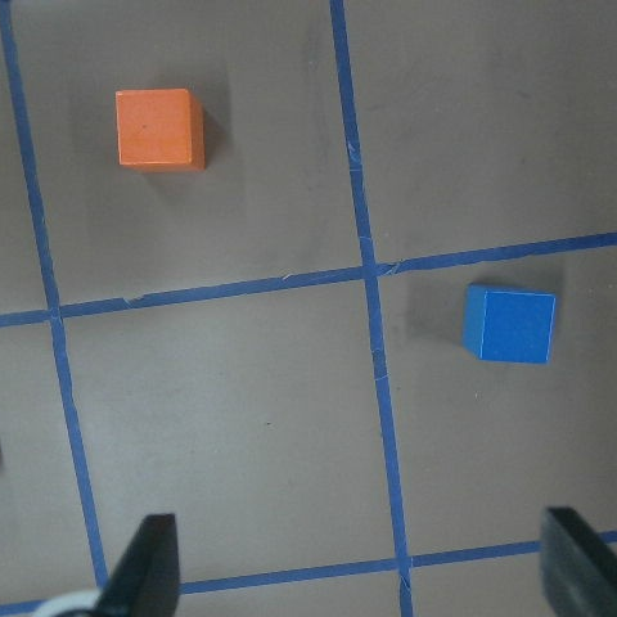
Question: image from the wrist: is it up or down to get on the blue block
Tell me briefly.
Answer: Up.

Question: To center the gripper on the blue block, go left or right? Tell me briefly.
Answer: The blue block? right.

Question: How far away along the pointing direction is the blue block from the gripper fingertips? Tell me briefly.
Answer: 0.250 m in the pointing direction.

